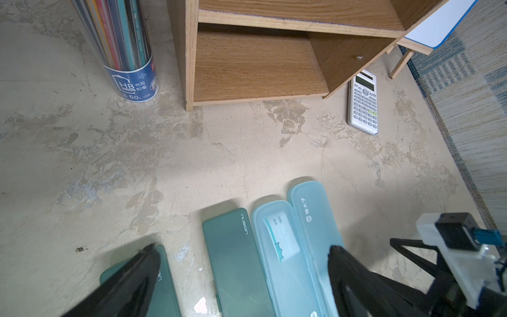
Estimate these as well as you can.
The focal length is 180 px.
How far should the hand move laterally to line up with the light blue pencil case at (294, 226)?
A. right 81 mm
B. left 81 mm

A.

What forward advance puts the fingertips level with the light blue pencil case at (294, 226)?
A. 148 mm
B. 20 mm
C. 39 mm
D. 76 mm

A.

Which way is the white calculator at (361, 118) from the fingertips, left or right, and how far?
A. left 271 mm
B. right 271 mm

B.

